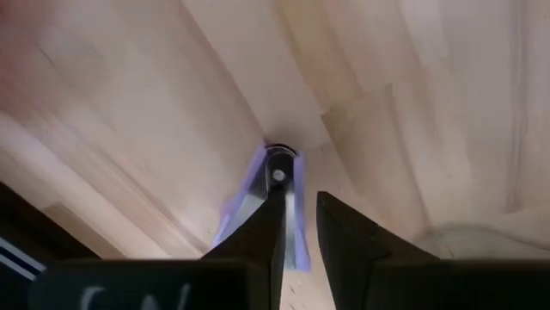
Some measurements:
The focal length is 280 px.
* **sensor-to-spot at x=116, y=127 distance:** 11.4 centimeters
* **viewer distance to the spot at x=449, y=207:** 12.3 centimeters
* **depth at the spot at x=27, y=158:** 12.7 centimeters
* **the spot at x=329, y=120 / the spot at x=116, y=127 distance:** 8.6 centimeters
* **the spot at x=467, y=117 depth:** 9.9 centimeters
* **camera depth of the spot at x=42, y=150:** 12.4 centimeters
